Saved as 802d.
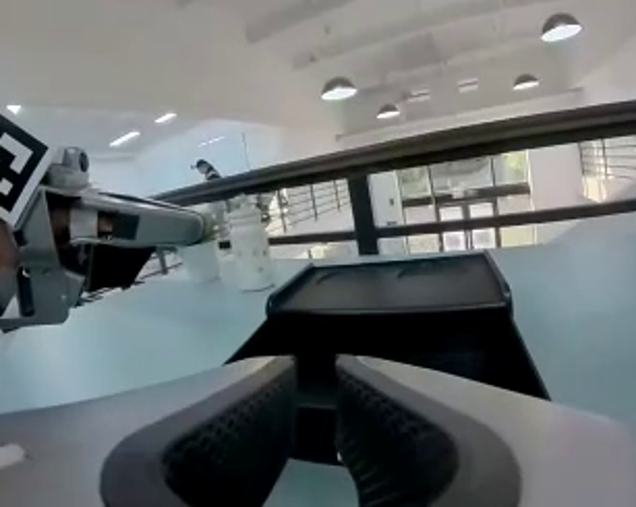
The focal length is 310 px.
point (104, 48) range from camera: 9.4 ft.
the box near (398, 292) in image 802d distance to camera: 1.1 ft.
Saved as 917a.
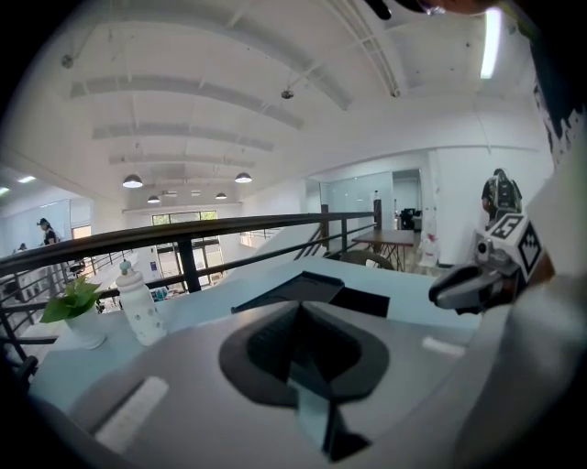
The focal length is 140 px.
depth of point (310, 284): 1.2 ft.
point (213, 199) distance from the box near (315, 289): 23.1 ft.
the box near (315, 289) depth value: 1.1 ft.
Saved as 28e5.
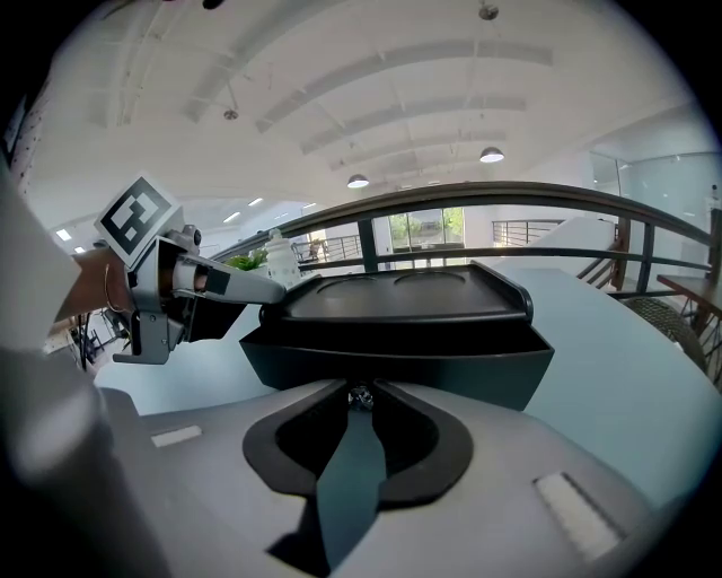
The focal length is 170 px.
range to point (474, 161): 14.3 ft.
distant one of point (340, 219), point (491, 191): Point (340, 219).
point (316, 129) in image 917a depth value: 10.5 ft.
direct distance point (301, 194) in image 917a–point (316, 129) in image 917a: 6.4 ft.
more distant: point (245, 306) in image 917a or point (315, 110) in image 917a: Point (315, 110) in image 917a.
